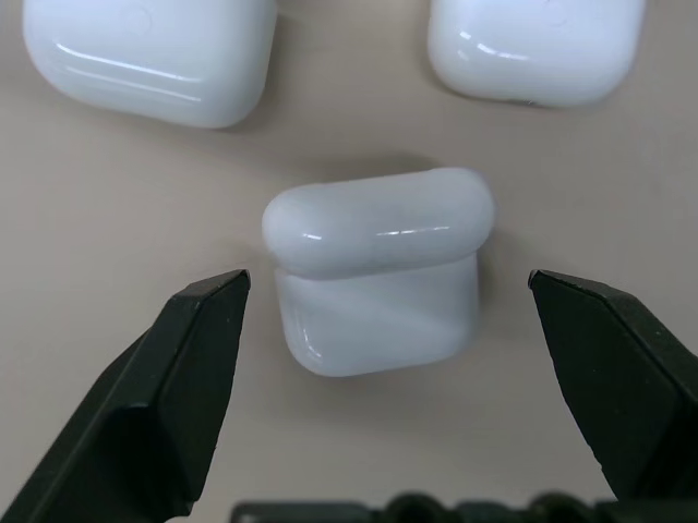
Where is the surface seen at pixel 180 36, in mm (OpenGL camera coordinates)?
(-34, 45, -85)

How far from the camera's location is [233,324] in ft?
0.29

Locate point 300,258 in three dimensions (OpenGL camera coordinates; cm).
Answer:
(-1.1, 0.1, -9.1)

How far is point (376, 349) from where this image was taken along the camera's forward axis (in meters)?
0.10

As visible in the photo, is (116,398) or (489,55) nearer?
(116,398)

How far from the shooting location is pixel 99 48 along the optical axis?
0.09 m

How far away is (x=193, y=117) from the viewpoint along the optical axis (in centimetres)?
9.4

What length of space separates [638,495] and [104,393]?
0.08m

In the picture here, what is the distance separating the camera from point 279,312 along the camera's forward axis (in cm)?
11.9

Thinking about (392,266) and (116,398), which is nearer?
(116,398)

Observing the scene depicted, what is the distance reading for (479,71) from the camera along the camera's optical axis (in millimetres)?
95

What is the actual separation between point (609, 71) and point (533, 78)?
0.058ft

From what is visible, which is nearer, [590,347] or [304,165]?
[590,347]

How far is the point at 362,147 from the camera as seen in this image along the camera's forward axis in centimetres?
11.0

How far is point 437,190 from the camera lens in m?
0.09

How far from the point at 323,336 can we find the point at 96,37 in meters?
0.08

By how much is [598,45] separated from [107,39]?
105mm

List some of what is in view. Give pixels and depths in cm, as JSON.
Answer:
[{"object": "open white case", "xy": [375, 277], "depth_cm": 10.0}]
